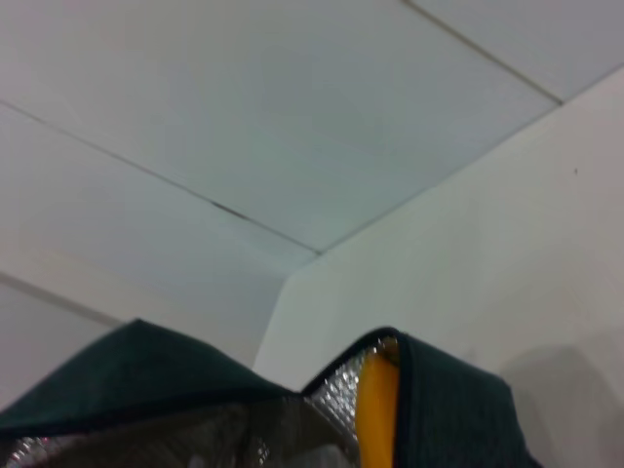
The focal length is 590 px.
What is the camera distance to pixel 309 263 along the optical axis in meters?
0.767

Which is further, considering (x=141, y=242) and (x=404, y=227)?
(x=141, y=242)

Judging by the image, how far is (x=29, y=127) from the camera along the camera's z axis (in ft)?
2.091

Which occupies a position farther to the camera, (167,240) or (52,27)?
(167,240)

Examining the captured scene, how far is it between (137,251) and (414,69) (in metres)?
0.565

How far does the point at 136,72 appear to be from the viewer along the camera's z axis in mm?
520

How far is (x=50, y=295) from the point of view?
1.241m

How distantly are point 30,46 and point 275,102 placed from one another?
0.221 metres

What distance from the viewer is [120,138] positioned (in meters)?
0.615

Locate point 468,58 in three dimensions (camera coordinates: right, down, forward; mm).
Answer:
(105, -125, 417)

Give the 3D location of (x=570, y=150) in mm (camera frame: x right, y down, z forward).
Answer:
(166, -56, 392)

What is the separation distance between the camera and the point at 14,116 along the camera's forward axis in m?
0.627

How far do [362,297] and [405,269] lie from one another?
0.071m

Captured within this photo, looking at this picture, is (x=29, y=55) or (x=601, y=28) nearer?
(x=601, y=28)

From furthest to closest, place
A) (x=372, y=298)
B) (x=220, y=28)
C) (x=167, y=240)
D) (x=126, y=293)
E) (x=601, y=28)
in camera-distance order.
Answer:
(x=126, y=293) > (x=167, y=240) > (x=372, y=298) > (x=220, y=28) > (x=601, y=28)

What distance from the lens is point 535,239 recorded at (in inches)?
14.93

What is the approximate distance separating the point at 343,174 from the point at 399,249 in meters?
0.091

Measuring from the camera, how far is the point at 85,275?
3.360ft

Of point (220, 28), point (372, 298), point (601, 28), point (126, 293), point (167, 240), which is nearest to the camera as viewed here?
point (601, 28)

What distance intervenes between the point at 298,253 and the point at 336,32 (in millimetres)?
360

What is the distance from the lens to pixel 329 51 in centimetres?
44.5

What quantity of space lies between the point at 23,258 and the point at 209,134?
0.631 m

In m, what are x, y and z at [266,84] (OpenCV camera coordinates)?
(-0.043, -0.127, 0.493)
